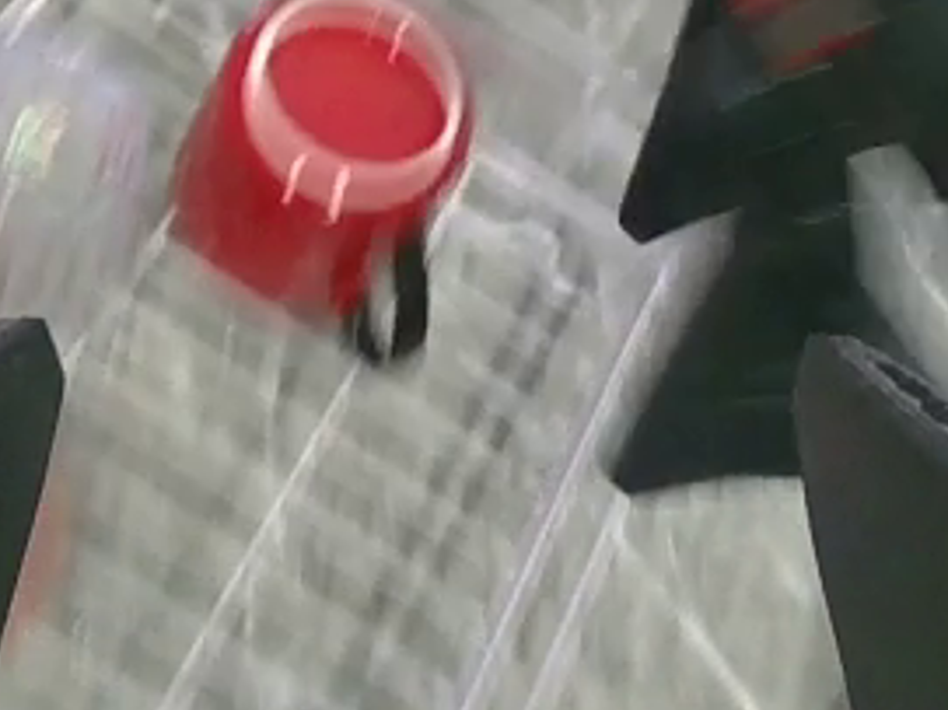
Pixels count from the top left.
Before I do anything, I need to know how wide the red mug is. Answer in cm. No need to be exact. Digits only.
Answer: 8
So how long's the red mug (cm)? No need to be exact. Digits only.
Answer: 11
